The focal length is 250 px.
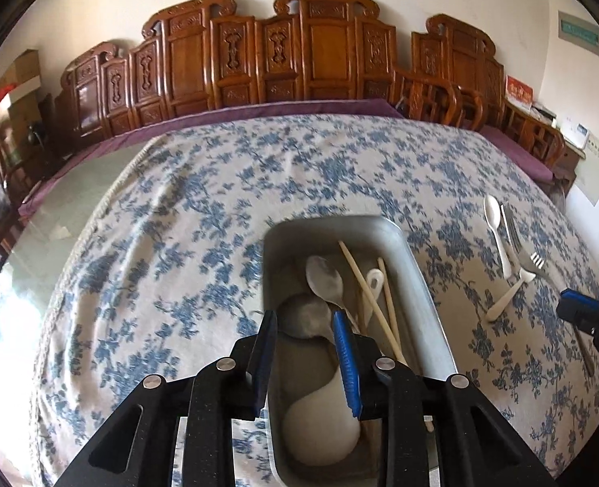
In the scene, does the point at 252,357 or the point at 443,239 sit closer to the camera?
the point at 252,357

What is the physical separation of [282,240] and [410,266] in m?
0.11

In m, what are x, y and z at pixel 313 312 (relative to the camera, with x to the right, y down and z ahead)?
(0.012, 0.060, 0.210)

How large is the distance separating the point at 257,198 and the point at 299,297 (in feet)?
0.54

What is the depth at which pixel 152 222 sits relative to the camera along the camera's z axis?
0.976 ft

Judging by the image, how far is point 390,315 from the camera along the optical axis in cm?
20.3

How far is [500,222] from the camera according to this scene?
299 mm

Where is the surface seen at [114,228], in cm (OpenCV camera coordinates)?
(-28.5, -2.7, 30.6)

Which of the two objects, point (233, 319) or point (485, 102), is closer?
point (233, 319)

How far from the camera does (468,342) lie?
18.2cm

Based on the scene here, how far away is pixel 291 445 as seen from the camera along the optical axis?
12.4 cm

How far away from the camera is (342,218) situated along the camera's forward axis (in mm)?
223

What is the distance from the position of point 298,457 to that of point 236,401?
109 millimetres

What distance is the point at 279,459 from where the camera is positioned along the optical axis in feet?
0.33

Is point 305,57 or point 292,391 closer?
point 292,391

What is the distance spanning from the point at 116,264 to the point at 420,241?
0.38 meters

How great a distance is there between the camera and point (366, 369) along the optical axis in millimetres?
77

